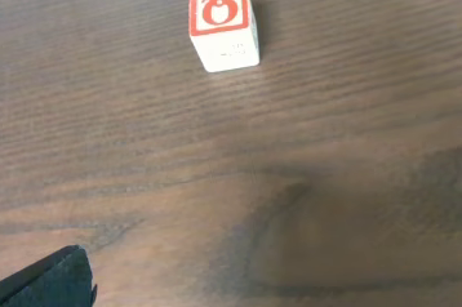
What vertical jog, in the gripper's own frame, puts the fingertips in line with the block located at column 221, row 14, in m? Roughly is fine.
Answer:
0.03 metres up
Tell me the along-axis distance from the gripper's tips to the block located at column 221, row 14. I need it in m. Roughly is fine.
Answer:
around 0.14 metres
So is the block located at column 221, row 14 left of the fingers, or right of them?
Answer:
left
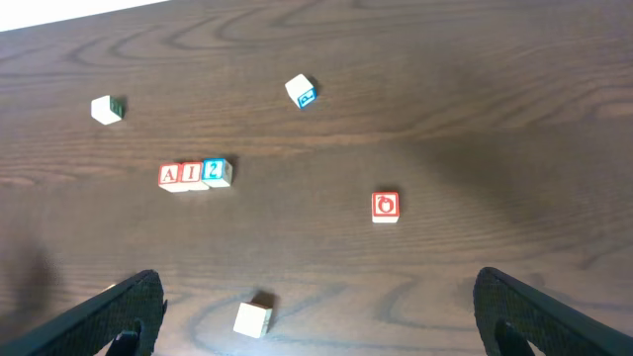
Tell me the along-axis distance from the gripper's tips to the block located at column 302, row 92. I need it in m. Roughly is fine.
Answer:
around 0.39 metres
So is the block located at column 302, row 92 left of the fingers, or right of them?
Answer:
left
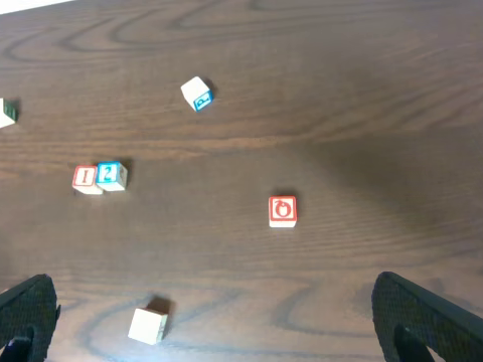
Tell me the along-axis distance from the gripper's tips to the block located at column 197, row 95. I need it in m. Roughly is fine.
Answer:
around 0.39 metres
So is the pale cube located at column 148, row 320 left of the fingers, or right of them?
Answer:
left
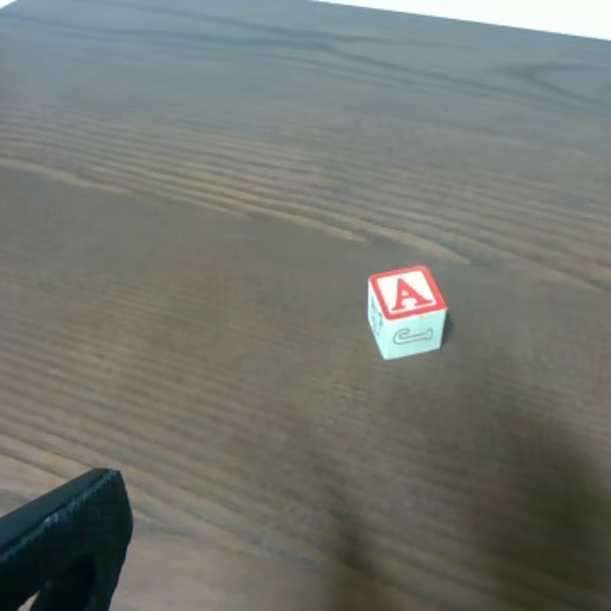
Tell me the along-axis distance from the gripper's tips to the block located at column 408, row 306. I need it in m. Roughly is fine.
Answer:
around 0.16 metres
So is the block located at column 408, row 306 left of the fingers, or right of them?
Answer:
right
